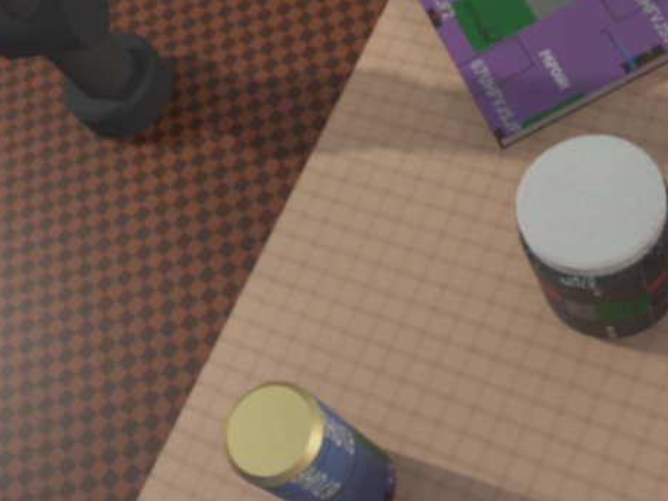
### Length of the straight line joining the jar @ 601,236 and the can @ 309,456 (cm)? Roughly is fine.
About 18 centimeters

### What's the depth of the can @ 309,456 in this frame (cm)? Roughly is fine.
About 52 centimeters

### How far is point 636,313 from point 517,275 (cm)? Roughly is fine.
About 9 centimeters

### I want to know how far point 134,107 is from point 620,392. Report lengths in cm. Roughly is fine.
About 40 centimeters

